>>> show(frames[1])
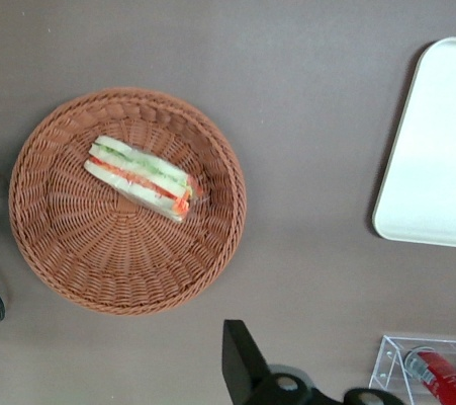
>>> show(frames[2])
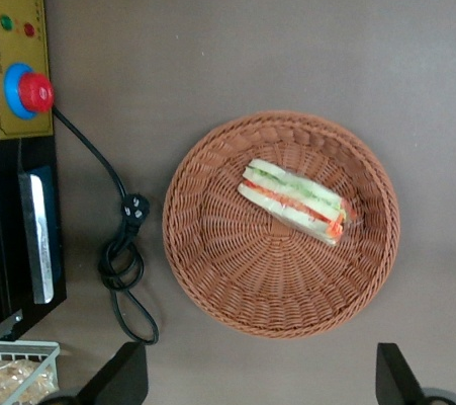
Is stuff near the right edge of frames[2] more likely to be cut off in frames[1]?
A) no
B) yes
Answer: A
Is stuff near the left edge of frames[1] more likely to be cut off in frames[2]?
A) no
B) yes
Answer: A
